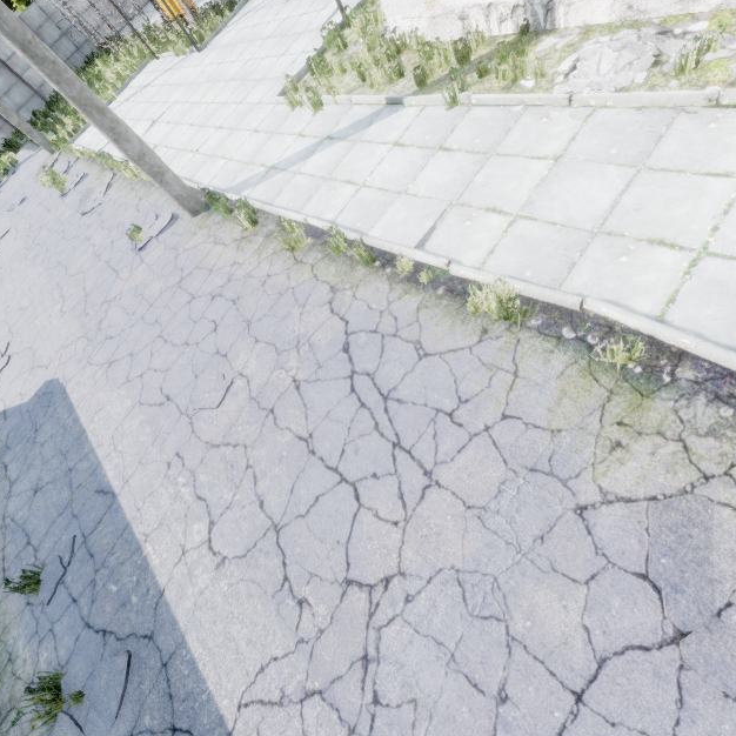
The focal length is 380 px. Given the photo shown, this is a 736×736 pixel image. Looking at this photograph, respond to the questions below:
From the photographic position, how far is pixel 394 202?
6125 millimetres

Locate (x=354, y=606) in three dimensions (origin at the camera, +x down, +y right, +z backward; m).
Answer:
(2.35, -0.13, -3.70)

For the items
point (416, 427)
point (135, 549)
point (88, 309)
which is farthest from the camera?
point (88, 309)

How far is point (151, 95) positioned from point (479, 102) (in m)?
16.3

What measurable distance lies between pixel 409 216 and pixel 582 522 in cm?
458

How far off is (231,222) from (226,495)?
5900 mm

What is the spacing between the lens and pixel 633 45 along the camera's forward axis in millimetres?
5101

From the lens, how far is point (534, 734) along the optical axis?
9.11 feet

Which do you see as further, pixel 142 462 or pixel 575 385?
pixel 142 462

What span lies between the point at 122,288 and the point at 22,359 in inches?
139

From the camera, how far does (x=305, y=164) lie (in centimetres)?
792

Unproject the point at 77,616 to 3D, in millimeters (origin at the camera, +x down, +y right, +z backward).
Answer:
(3415, -3993, -5165)

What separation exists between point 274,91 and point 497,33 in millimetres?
6218

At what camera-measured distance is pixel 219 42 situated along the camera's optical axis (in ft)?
49.3

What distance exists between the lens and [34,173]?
63.1 feet

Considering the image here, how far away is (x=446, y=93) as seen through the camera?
21.6 ft

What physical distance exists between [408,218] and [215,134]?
839 centimetres

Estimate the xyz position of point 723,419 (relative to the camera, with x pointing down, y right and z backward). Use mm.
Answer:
(425, 2949, -3108)

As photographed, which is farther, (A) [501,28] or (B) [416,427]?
(A) [501,28]

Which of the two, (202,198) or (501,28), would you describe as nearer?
(501,28)

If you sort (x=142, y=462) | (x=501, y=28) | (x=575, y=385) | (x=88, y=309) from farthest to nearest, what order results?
(x=88, y=309)
(x=501, y=28)
(x=142, y=462)
(x=575, y=385)

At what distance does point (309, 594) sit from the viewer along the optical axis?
3.94 metres

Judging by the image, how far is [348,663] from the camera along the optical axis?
350cm
